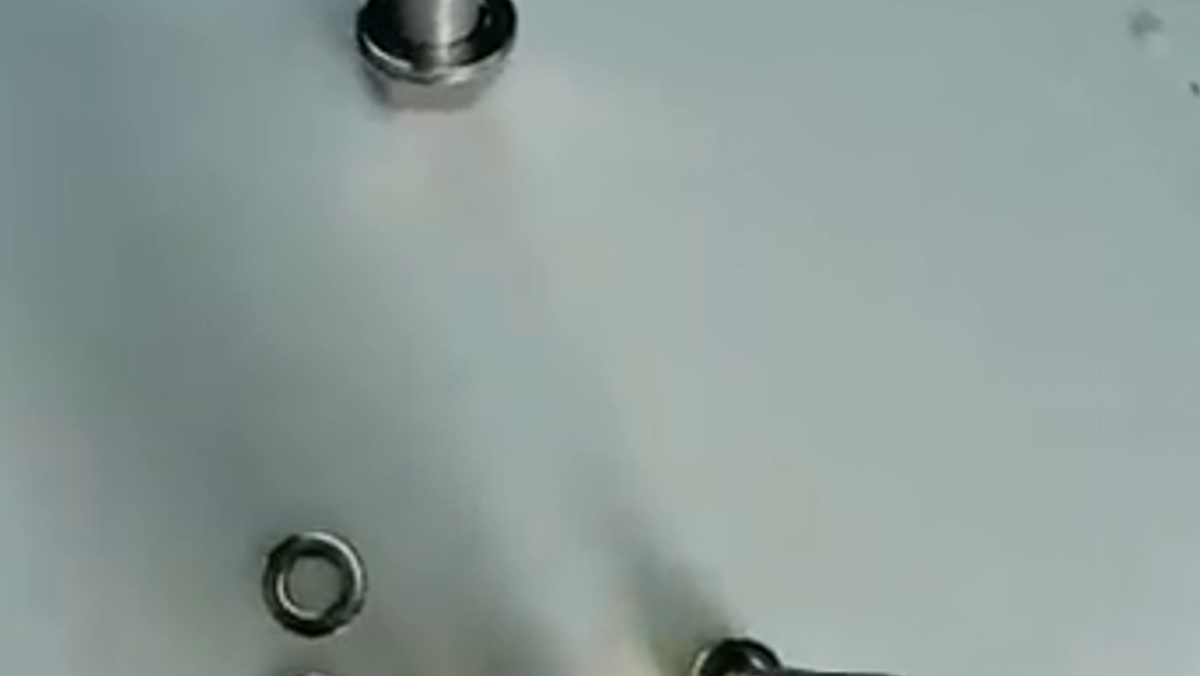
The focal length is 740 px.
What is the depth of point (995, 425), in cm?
15.1
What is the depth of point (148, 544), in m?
0.130
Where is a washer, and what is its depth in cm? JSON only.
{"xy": [302, 551], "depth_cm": 13.1}
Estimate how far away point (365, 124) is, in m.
0.155
